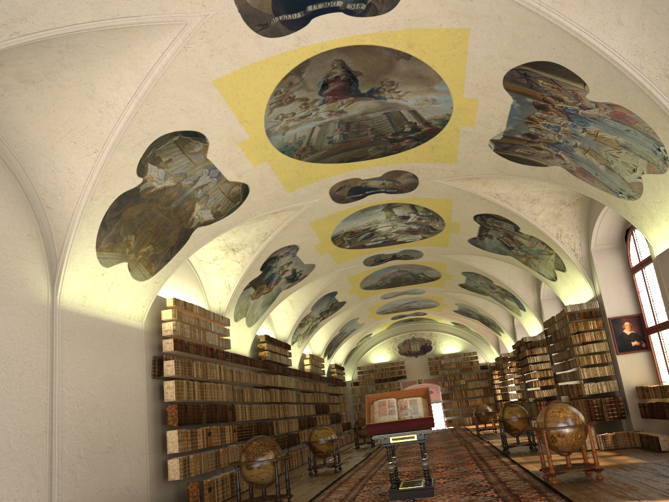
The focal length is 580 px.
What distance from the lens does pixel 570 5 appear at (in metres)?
8.16

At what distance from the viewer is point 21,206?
974 centimetres

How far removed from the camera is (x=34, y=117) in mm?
9020

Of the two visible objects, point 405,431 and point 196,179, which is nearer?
point 405,431

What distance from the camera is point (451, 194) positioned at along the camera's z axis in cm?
1619

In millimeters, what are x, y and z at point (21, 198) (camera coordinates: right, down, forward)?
(-5273, -1083, 9771)

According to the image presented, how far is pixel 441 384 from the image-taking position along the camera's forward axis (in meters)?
39.9

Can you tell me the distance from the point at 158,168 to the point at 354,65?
4.08 m

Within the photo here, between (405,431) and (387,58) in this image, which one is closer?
(387,58)

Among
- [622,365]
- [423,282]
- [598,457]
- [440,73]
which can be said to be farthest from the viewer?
[423,282]

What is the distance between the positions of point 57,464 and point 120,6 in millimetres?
7119

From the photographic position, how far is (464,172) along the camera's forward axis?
14524mm

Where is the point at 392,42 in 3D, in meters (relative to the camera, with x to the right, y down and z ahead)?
(0.95, -3.63, 9.55)

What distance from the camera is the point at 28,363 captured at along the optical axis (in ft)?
30.5

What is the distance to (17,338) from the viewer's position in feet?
30.0

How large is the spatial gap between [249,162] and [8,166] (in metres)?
4.61

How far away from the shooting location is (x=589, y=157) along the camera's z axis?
37.3 ft

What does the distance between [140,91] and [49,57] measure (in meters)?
1.37

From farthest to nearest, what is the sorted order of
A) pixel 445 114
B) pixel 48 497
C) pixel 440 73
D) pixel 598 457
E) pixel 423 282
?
pixel 423 282
pixel 598 457
pixel 445 114
pixel 440 73
pixel 48 497

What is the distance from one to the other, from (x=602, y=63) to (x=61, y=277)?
31.3 ft

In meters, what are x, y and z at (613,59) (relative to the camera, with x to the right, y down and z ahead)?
(4.13, -3.01, 8.59)

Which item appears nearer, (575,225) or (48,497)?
(48,497)

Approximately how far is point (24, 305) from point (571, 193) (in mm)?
13024
